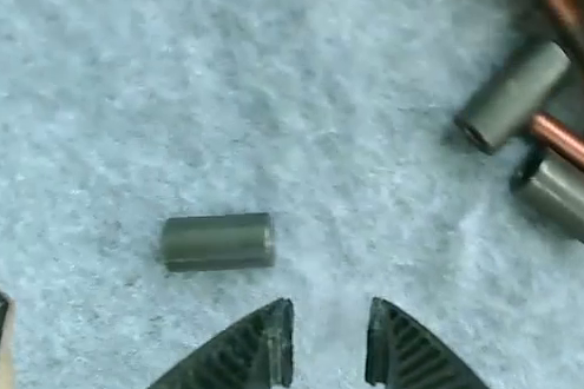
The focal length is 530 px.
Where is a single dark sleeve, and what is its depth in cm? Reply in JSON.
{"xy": [217, 241], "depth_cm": 16.7}
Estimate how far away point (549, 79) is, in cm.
15.7
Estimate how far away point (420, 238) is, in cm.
17.7
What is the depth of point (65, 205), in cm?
17.7
